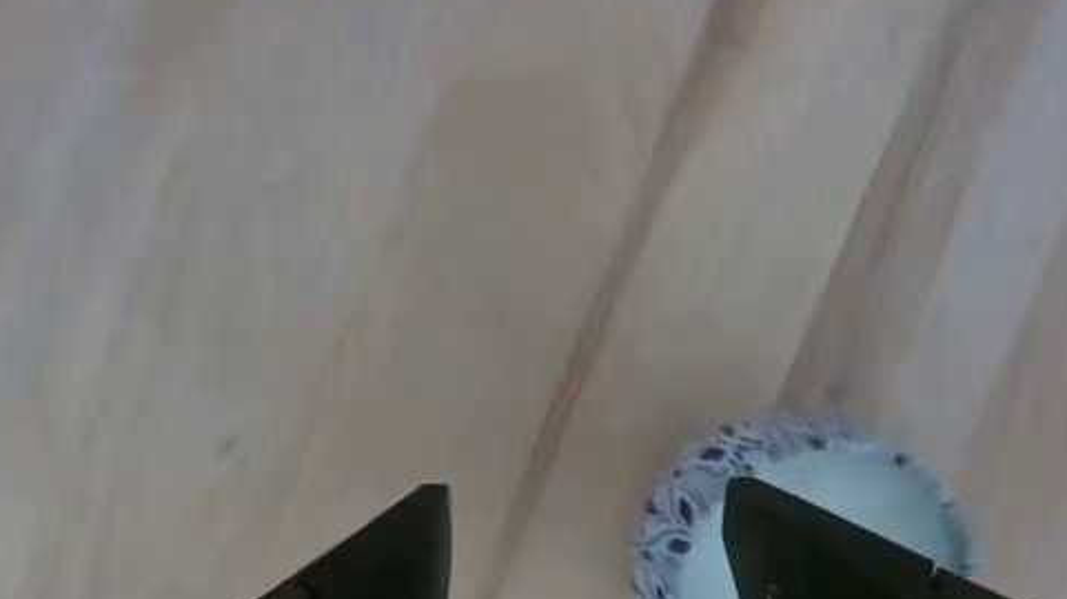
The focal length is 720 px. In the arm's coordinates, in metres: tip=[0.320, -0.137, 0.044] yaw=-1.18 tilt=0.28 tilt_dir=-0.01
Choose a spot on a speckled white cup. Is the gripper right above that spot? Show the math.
Speckled white cup: pixel (824, 462)
Going straight down, the gripper lands at: (535, 444)
Error right in the picture ≈ 0.046 m
Error up in the picture ≈ 0.002 m
Picture right, in the arm's axes = (cos(yaw), sin(yaw)) = (cos(-1.18), sin(-1.18)) = (0.381, -0.925)
Picture up, in the arm's axes = (-sin(yaw), cos(yaw)) = (0.925, 0.381)
Move = error right × picture right + error up × picture up = 0.046 × (0.381, -0.925) + 0.002 × (0.925, 0.381) = (0.019, -0.042) m
Target = tip + move = (0.320, -0.137) + (0.019, -0.042) = (0.339, -0.179) m
Distance to move = √(0.019² + (-0.042)²) = 0.046 m
Lined up (within 0.02 m)? 0.046 ≥ 0.02, so no
